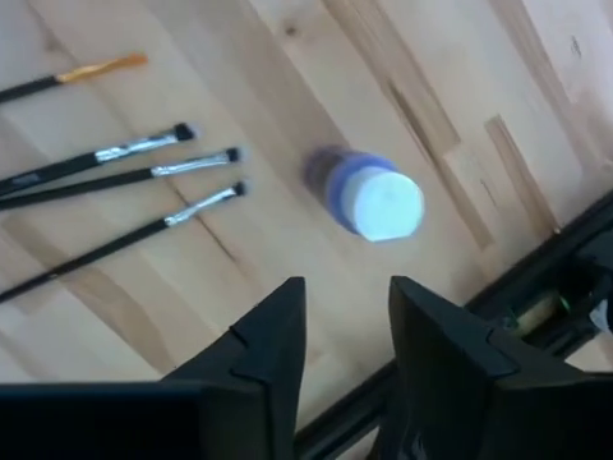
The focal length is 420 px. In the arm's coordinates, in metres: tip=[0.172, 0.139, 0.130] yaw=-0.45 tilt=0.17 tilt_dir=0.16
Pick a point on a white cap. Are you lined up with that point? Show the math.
White cap: pixel (370, 202)
Going straight down, the gripper lands at: (301, 195)
Error right in the picture: about 0.015 m
Error up in the picture: about 0.016 m
Picture right, in the arm's axes = (cos(yaw), sin(yaw)) = (cos(-0.45), sin(-0.45)) = (0.900, -0.435)
Picture up, in the arm's axes = (-sin(yaw), cos(yaw)) = (0.435, 0.900)
Move = error right * picture right + error up * picture up = 0.015 * (0.900, -0.435) + 0.016 * (0.435, 0.900) = (0.020, 0.008) m
Goal = tip + move = (0.172, 0.139) + (0.020, 0.008) = (0.192, 0.147) m
Length of the move = sqrt(0.020^2 + 0.008^2) = 0.022 m
Lined up (within 0.02 m)? 0.022 >= 0.02, so no
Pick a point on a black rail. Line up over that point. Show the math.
Black rail: pixel (575, 276)
Going straight down, the gripper lands at: (301, 195)
Error right in the picture: about 0.171 m
Error up in the picture: about -0.051 m
Picture right, in the arm's axes = (cos(yaw), sin(yaw)) = (cos(-0.45), sin(-0.45)) = (0.900, -0.435)
Picture up, in the arm's axes = (-sin(yaw), cos(yaw)) = (0.435, 0.900)
Move = error right * picture right + error up * picture up = 0.171 * (0.900, -0.435) + (-0.051) * (0.435, 0.900) = (0.132, -0.120) m
Goal = tip + move = (0.172, 0.139) + (0.132, -0.120) = (0.304, 0.019) m
Length of the move = sqrt(0.132^2 + (-0.120)^2) = 0.178 m
Lined up to begin with (within 0.02 m)? 0.178 >= 0.02, so no
